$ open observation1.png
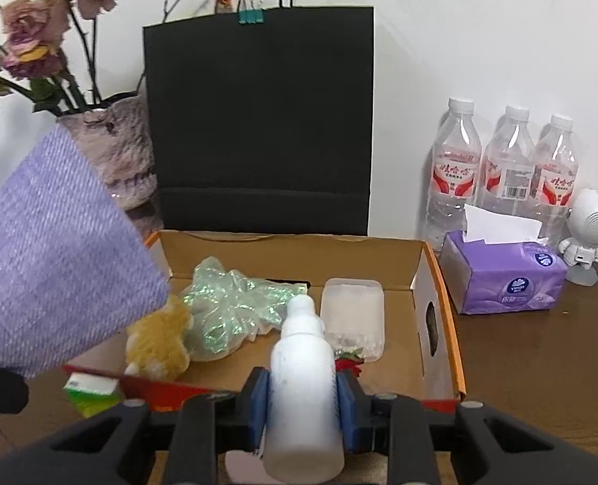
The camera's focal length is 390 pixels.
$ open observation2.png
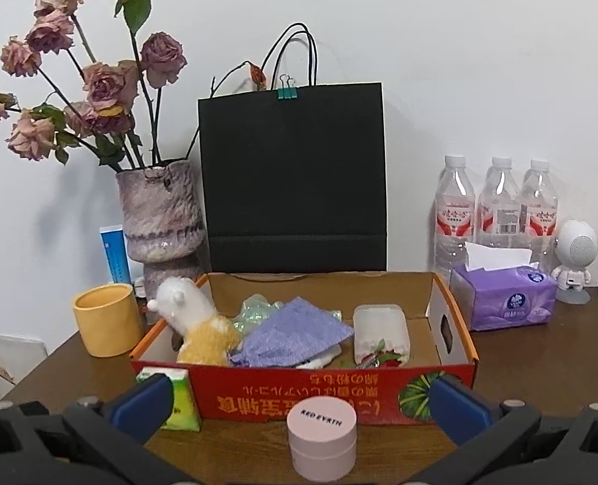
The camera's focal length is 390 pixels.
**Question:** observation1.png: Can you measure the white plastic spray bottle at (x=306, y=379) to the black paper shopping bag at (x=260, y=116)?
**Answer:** 334 millimetres

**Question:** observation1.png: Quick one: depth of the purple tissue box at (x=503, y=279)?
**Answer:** 398 millimetres

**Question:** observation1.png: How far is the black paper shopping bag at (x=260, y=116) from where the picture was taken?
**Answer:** 403 millimetres

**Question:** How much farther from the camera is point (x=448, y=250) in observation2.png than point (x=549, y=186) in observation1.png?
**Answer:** 134 millimetres

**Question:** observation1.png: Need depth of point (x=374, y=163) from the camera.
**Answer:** 533 millimetres

